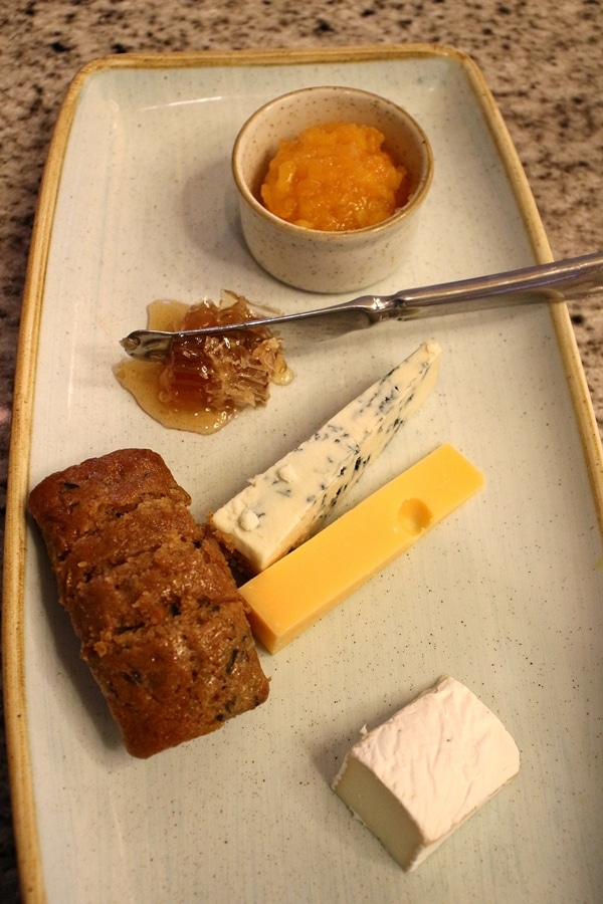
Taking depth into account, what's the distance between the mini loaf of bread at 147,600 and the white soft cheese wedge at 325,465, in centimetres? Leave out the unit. 7.4
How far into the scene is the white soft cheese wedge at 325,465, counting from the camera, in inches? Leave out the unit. 12.0
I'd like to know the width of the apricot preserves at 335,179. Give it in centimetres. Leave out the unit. 4.9
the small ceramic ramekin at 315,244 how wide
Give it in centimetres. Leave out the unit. 7.2
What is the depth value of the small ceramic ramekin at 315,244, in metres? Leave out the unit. 0.332
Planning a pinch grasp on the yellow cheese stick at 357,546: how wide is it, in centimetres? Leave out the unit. 1.9
